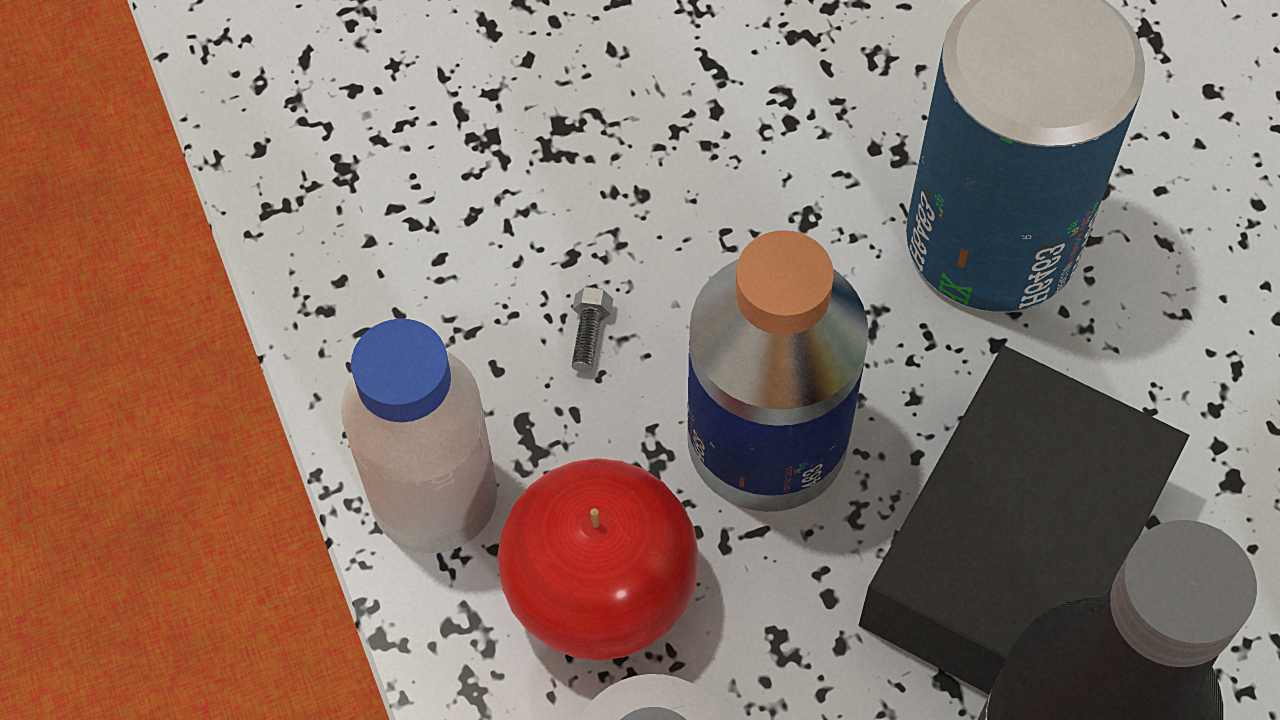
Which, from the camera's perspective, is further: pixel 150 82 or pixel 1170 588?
pixel 150 82

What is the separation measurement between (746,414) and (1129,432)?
5.39 inches

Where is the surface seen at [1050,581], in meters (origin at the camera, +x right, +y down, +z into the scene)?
(0.135, 0.073, 0.668)

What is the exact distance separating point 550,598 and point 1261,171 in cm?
33.3

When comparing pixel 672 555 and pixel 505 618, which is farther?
pixel 505 618

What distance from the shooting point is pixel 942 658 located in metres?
0.686

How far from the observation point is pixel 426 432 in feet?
2.114

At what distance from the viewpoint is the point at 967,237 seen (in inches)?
28.13

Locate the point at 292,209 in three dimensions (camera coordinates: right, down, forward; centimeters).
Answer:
(-13.4, -5.8, 78.2)

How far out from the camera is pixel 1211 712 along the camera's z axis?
52.6cm

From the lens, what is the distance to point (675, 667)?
0.698 meters

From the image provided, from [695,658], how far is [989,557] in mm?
107

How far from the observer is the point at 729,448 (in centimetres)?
68.5

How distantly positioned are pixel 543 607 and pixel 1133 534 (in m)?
0.197

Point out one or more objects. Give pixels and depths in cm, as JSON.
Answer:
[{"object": "can", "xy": [1020, 147], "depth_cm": 65.5}, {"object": "bottle", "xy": [774, 373], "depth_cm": 64.1}]

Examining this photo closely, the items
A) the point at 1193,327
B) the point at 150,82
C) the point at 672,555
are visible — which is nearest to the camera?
the point at 672,555

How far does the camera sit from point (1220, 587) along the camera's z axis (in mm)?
465

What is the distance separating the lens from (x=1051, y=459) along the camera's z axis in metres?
0.687
